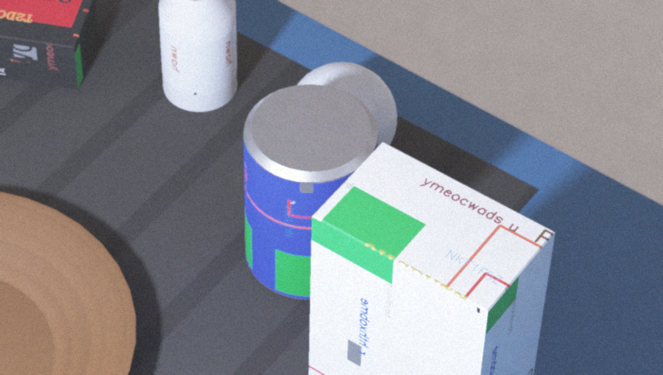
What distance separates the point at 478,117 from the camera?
1.331 metres

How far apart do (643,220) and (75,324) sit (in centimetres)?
34.5

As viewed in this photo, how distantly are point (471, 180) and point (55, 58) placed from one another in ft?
0.883

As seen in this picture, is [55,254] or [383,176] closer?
[383,176]

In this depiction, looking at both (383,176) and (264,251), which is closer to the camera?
(383,176)

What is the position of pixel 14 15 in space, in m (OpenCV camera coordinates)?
(-0.198, -0.108, 1.328)

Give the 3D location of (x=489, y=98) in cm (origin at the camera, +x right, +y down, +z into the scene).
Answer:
(18.8, -10.6, 254.1)

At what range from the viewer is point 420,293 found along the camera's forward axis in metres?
1.044

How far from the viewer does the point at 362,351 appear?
110.9 centimetres

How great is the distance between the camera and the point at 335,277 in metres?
1.081

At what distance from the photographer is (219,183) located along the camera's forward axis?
1289 millimetres

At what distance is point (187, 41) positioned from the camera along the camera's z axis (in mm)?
1283

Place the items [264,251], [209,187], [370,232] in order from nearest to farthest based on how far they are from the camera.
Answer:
[370,232], [264,251], [209,187]

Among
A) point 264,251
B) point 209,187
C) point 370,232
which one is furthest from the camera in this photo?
point 209,187

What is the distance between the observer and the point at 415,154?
51.49 inches

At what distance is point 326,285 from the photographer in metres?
1.090

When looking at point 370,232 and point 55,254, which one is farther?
point 55,254

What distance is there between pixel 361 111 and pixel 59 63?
238 mm

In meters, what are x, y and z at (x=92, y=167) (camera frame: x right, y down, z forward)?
(-0.145, -0.012, 1.295)

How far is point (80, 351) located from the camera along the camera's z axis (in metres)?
1.191

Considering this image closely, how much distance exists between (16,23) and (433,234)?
0.387 meters

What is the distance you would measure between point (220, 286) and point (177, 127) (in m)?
0.129

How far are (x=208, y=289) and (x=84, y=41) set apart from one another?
200 millimetres
